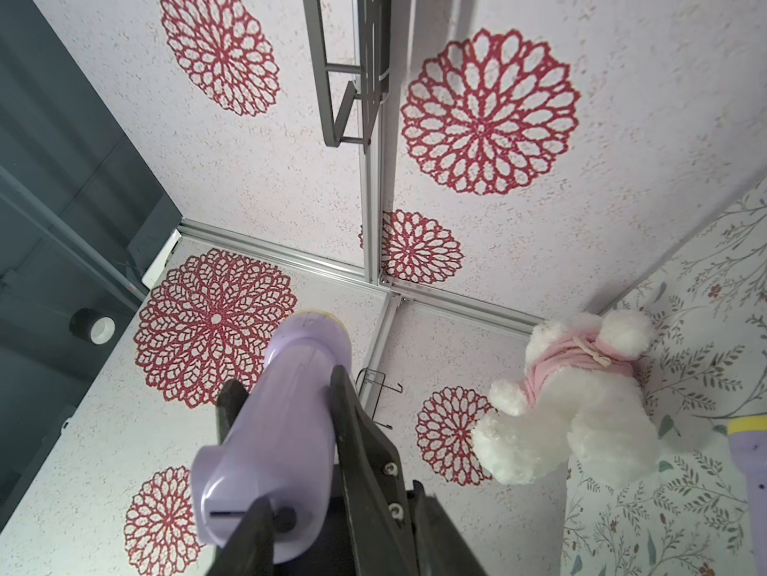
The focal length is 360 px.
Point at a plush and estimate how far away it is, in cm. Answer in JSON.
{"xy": [579, 351], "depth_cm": 48.1}
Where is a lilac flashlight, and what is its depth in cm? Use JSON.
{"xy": [273, 460], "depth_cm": 9.2}
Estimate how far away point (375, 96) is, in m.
0.392
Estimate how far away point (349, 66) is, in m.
0.308
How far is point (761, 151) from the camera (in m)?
0.366
